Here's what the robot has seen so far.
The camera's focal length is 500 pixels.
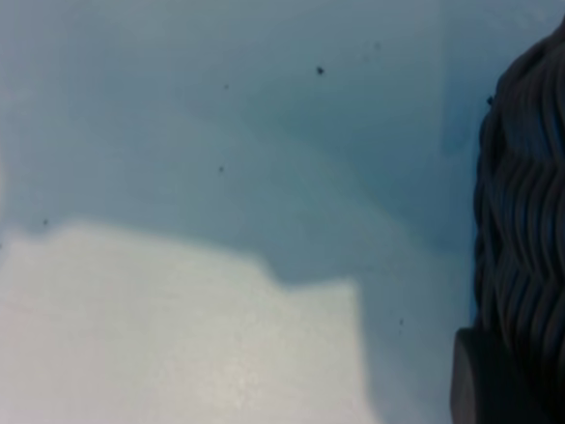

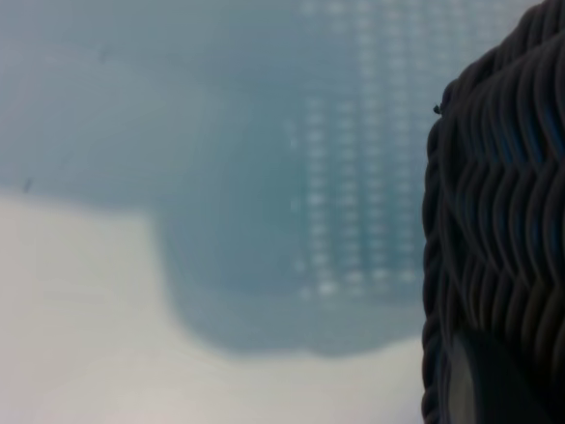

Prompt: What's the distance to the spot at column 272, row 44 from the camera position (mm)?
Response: I'd say 179 millimetres.

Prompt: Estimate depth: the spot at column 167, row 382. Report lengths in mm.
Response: Looks like 182 millimetres.

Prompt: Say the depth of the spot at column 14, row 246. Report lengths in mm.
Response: Depth: 160 millimetres.

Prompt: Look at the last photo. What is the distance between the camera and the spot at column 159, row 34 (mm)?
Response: 165 millimetres, roughly.

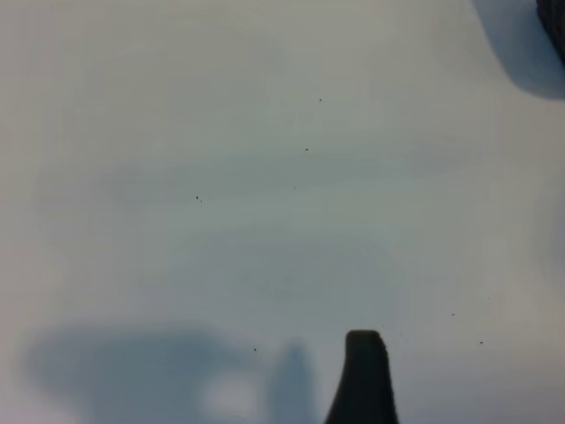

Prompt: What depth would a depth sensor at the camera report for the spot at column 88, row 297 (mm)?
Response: It's roughly 296 millimetres from the lens.

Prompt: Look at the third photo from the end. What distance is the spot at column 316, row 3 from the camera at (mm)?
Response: Estimated at 108 millimetres.

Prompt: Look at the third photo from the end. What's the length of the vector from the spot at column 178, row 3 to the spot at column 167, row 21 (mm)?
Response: They're about 4 millimetres apart.

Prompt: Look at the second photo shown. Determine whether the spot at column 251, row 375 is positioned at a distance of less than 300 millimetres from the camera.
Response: yes

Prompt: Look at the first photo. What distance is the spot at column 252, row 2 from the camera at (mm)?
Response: 107 millimetres or so.

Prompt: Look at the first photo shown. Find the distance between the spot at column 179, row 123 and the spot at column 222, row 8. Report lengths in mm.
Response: Estimated: 27 millimetres.

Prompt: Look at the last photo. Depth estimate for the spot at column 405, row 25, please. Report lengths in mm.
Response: The spot at column 405, row 25 sits about 398 millimetres away.

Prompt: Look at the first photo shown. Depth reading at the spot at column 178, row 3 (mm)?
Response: Maybe 107 millimetres.

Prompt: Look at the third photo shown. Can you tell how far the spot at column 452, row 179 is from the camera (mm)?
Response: Roughly 330 millimetres.

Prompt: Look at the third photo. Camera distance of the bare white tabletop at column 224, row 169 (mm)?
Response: Looks like 336 millimetres.

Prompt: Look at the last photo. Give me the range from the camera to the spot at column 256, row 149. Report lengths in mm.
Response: About 343 millimetres from the camera.

